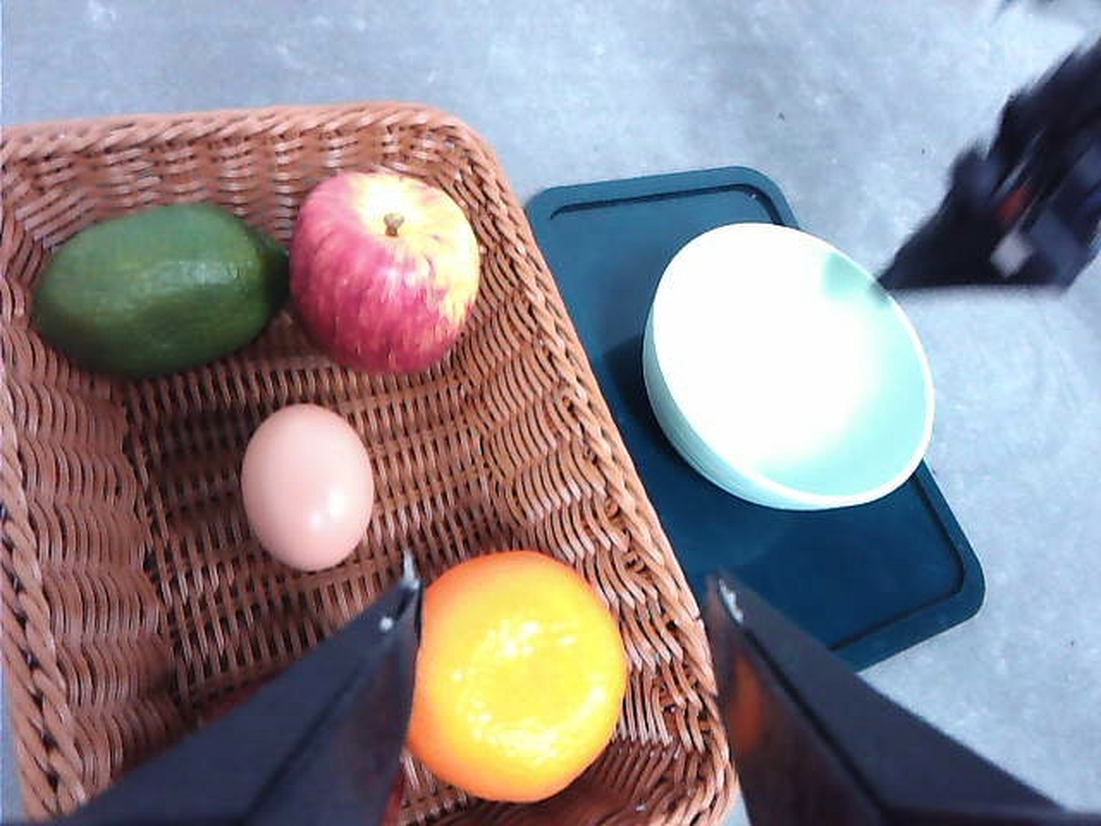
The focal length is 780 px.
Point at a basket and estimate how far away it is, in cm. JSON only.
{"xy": [147, 610], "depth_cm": 26.1}
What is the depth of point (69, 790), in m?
0.200
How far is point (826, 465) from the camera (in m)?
0.366
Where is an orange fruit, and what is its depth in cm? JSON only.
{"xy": [522, 661], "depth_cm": 24.3}
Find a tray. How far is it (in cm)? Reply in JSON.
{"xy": [881, 575], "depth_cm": 37.9}
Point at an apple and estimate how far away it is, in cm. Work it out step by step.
Location: (384, 248)
Opposite edges: (385, 174), (385, 370)
Size in the image = 370 - 174 = 196 px
Physical size: about 7.5 cm
Depth = focal length * physical size / size in the image = 780 * 7.5 / 196 = 29.8 cm
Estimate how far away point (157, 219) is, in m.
0.270
